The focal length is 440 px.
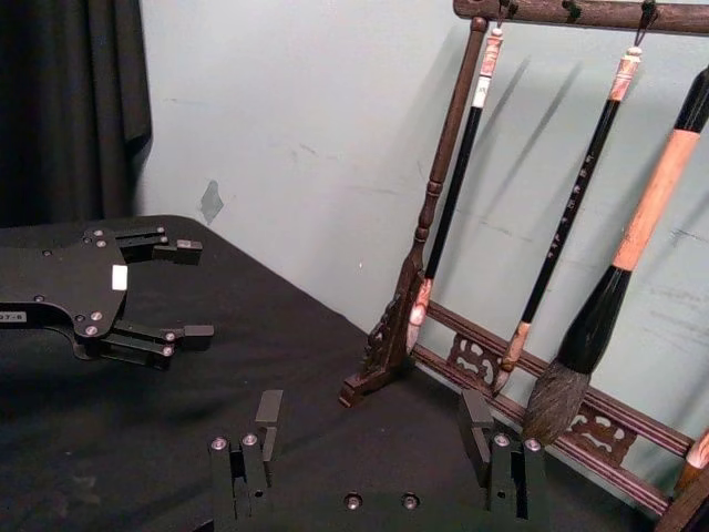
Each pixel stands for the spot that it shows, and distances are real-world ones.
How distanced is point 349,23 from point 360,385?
14.68 inches

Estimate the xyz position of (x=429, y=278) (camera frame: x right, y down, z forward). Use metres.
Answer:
(0.063, 0.010, 0.355)

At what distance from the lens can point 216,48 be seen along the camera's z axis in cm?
63.6

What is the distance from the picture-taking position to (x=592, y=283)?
341 mm

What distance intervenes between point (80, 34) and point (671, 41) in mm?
829

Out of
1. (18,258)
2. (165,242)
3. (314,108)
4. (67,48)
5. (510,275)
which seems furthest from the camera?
(67,48)

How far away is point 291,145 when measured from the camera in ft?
1.837

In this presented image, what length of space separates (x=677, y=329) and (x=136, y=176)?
3.077 ft

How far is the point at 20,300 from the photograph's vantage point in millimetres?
239

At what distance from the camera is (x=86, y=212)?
83.3 centimetres

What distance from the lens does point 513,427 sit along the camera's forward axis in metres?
0.407

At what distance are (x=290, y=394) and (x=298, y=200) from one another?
26.5cm

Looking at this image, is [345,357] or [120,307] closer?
[120,307]

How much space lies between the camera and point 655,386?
1.064 feet

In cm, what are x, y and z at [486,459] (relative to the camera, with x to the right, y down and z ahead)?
(4.3, 6.1, 13.7)

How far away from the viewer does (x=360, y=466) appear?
339 mm

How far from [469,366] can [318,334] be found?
0.188 meters

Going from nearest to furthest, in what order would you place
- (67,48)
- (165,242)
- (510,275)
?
1. (165,242)
2. (510,275)
3. (67,48)

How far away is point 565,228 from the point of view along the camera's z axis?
281 millimetres

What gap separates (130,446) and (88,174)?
66.2cm

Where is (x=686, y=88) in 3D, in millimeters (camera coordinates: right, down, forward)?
(220, -117, 284)

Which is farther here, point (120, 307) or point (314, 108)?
point (314, 108)

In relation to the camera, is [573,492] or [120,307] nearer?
[120,307]
